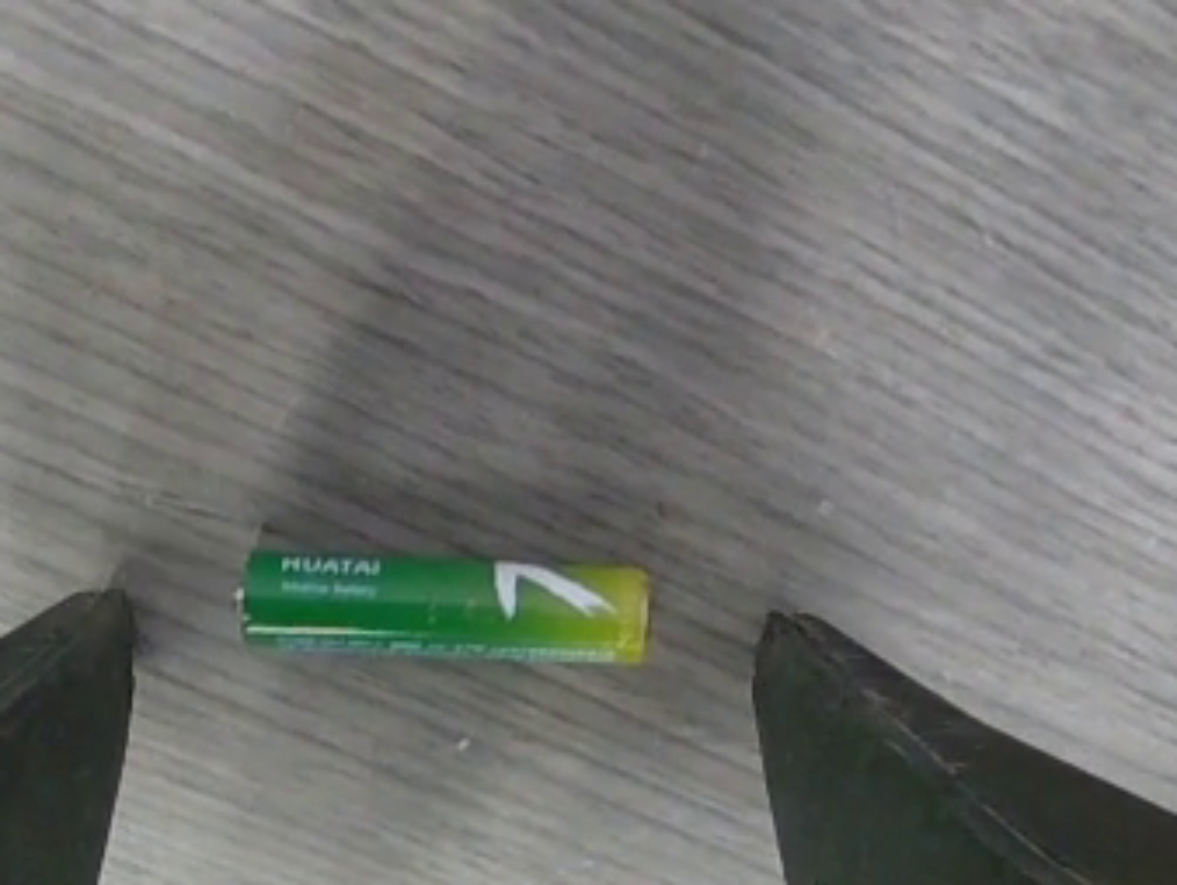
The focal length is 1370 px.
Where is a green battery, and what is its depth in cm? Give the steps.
Location: (308, 604)
Edge pixels: (238, 598), (645, 616)
Apparent span = √((645 − 238)² + (616 − 598)²) = 407 px
Physical span ≈ 4.3 cm
Depth = focal length × physical span ÷ apparent span = 1370 × 4.3 ÷ 407 = 14.5 cm
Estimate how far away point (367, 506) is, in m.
0.147
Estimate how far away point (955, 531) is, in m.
0.149
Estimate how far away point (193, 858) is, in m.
0.162
